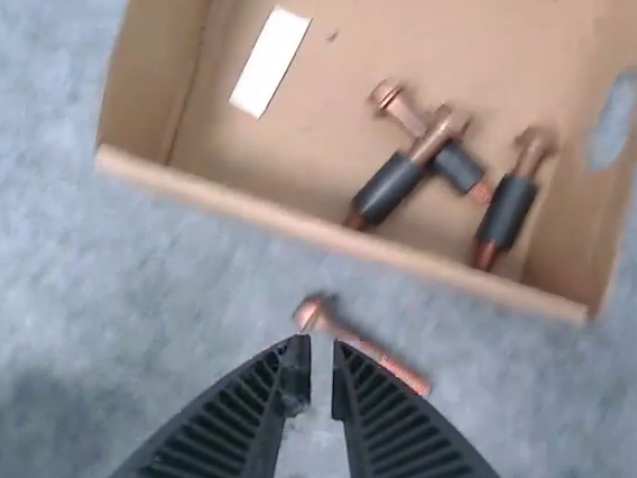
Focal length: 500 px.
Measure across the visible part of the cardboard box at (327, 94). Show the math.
True size ≈ 19.8 cm
Edge pixels: (115, 46), (633, 164)
Size in pixels = sqrt((633 - 115)^2 + (164 - 46)^2) = 531 px
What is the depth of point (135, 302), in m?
0.238
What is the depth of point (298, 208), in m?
0.244
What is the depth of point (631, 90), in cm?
22.3
